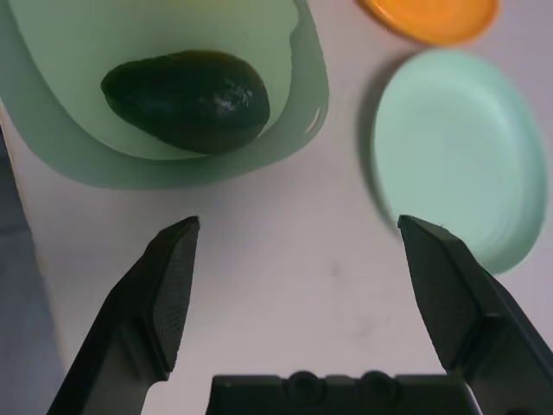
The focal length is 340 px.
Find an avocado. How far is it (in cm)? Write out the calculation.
Pixel: (199, 99)
Endpoints: (185, 51), (185, 149)
Span in pixels = 149 − 51 = 98 px
True span ≈ 5.3 cm
Distance from the camera = focal length × true span / span in pixels = 340 × 5.3 / 98 = 18.4 cm
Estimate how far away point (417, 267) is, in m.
0.11
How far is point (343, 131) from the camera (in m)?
0.27
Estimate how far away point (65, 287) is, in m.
0.21
